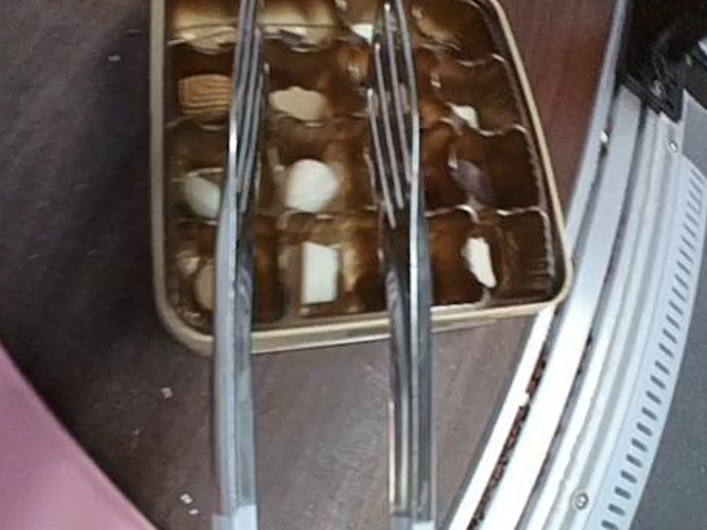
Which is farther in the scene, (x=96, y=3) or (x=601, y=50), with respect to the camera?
(x=601, y=50)

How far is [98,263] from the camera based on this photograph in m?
0.23

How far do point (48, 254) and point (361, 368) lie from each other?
0.16 m

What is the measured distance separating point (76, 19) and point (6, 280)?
0.16m

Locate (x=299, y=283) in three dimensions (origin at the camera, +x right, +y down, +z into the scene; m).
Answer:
(-0.023, 0.008, 0.215)

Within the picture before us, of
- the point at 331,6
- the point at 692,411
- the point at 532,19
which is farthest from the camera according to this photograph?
the point at 532,19

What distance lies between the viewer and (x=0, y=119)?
8.85 inches

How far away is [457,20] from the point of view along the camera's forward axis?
27.0 centimetres

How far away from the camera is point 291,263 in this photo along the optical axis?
217mm

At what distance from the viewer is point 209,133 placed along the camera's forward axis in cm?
21.8

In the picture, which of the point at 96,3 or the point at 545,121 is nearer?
the point at 96,3

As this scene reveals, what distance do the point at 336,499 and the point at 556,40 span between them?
0.34 metres

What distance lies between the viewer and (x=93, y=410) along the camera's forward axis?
20.9 cm

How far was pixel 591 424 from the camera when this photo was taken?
0.28 meters

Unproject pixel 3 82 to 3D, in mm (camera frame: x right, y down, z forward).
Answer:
(-189, -104, 229)

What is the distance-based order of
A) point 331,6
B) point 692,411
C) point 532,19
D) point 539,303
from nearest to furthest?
point 539,303 → point 331,6 → point 692,411 → point 532,19

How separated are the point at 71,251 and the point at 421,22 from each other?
0.704 feet

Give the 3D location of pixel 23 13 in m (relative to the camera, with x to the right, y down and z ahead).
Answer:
(-0.190, -0.154, 0.241)

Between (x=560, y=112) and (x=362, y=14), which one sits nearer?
(x=362, y=14)

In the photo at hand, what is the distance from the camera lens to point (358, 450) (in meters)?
0.24

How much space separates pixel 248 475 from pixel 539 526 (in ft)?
0.82

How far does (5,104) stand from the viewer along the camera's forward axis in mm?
227

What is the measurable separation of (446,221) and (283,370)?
0.332 feet
